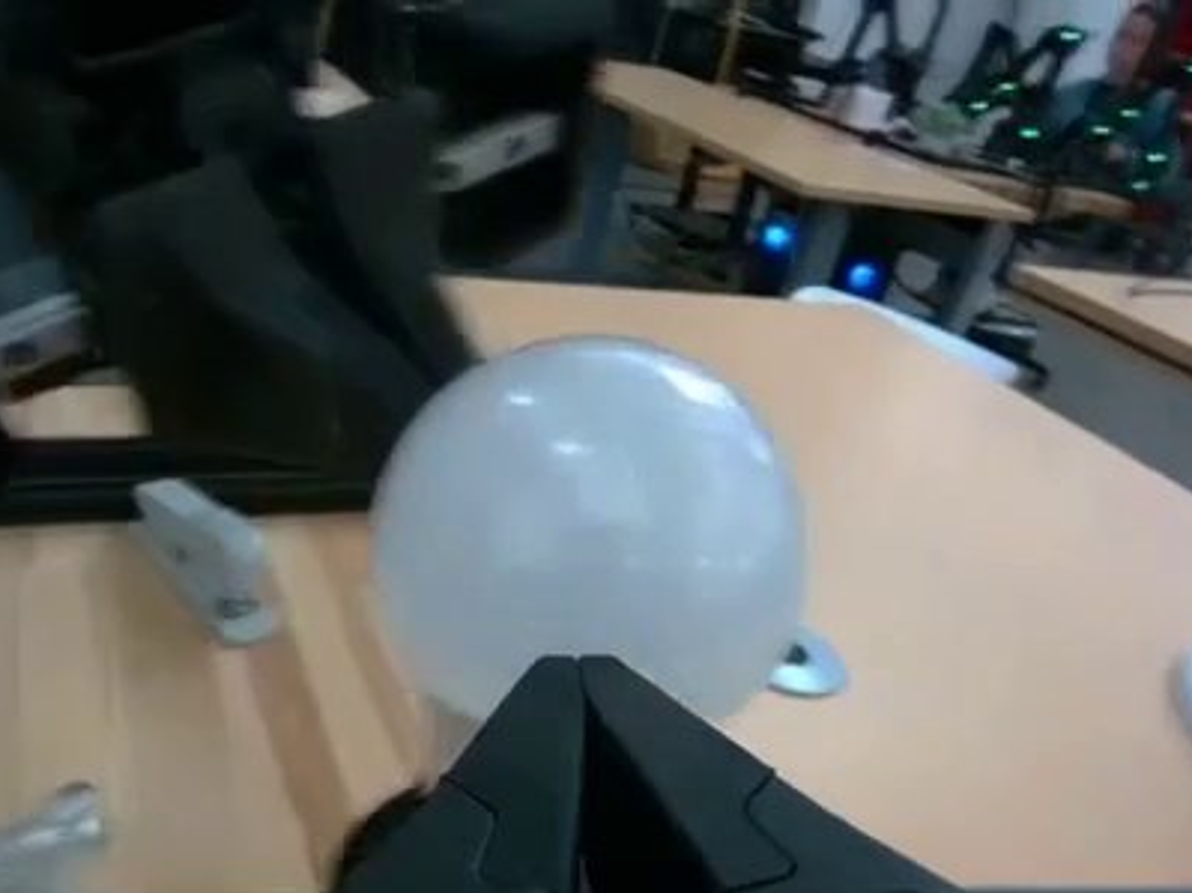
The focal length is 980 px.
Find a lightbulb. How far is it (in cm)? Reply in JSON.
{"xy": [587, 512], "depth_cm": 12.0}
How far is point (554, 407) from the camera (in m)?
0.13
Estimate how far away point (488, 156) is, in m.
0.22
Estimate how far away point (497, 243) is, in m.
0.24
